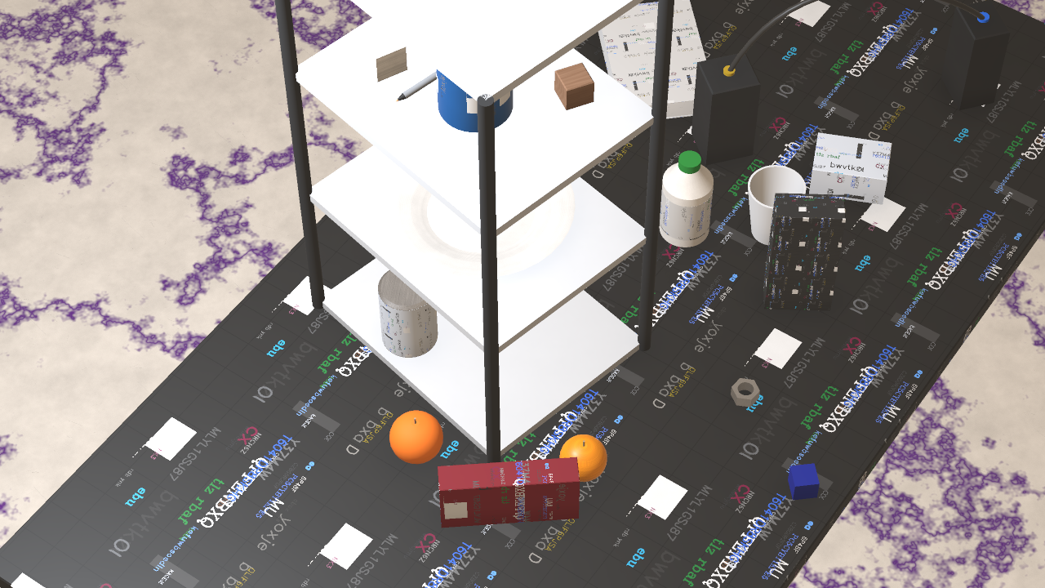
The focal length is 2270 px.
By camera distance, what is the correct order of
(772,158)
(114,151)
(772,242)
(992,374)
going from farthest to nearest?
(114,151), (992,374), (772,158), (772,242)

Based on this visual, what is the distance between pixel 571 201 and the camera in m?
2.841

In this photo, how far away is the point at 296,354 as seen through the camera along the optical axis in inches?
118.31

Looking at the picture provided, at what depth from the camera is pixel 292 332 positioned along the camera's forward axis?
119.20 inches

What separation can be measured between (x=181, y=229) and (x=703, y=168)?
4.457 ft

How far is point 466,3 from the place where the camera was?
2457mm

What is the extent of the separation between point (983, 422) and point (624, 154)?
3.191 feet

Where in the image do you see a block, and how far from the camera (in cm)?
(574, 86), 263.5 cm

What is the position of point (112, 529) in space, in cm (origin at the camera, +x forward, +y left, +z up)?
(283.9, 51.3, -29.4)

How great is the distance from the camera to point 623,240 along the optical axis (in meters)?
2.823

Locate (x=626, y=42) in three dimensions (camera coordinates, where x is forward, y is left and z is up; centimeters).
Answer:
(331.2, -15.2, 36.6)

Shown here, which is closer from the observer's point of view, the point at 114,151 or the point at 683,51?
the point at 683,51

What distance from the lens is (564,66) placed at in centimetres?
270.3

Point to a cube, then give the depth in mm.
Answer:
[803,481], 2842 mm

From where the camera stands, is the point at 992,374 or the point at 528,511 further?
the point at 992,374

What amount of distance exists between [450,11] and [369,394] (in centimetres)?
68.6

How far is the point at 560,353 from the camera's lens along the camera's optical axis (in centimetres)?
299.1

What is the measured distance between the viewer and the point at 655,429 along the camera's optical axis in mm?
2929

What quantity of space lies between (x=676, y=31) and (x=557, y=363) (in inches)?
24.21
